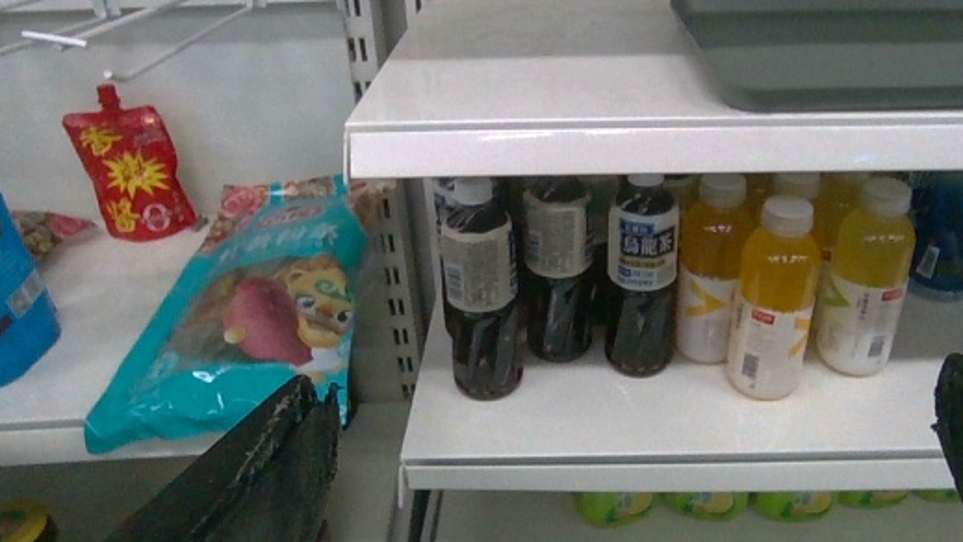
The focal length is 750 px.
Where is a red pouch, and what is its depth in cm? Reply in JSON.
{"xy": [128, 162], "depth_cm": 80.4}
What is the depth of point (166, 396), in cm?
57.6
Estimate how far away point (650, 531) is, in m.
0.862
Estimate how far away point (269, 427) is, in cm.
8.4
